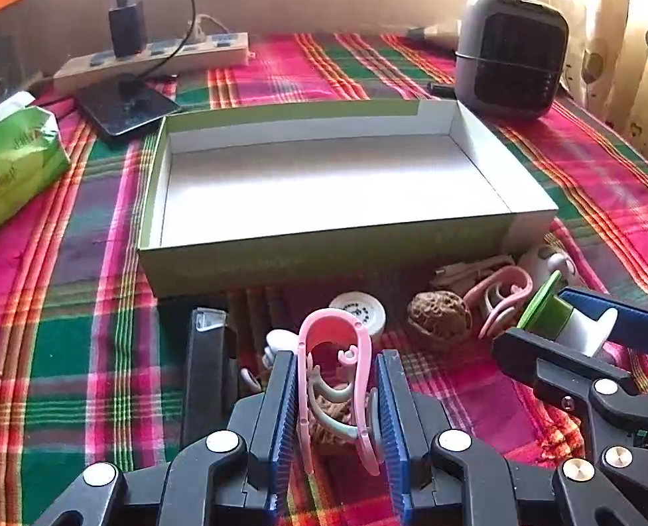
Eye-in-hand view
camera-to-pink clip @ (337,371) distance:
12.3 cm
